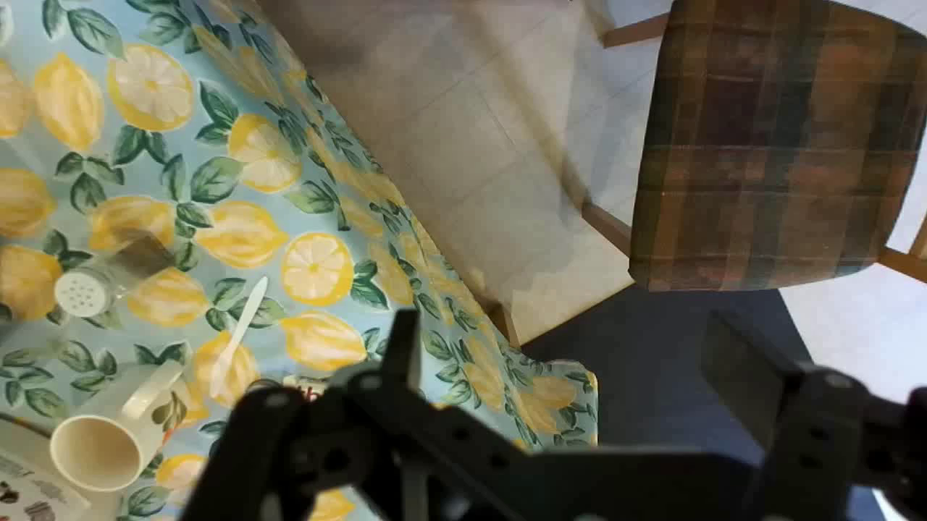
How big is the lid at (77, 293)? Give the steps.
Actual size ≈ 4.4 cm
Edge pixels: (54, 293), (110, 293)
Size in the image = 110 - 54 = 56 px
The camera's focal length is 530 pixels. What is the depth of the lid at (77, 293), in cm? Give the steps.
Depth = focal length × actual size / size in the image = 530 × 4.4 / 56 = 41.6 cm
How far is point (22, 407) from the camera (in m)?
0.576
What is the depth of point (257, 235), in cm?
52.7
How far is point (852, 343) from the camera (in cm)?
162.1
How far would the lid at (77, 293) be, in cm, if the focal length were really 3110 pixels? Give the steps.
Depth = focal length × actual size / size in the image = 3110 × 4.4 / 56 = 244.4 cm
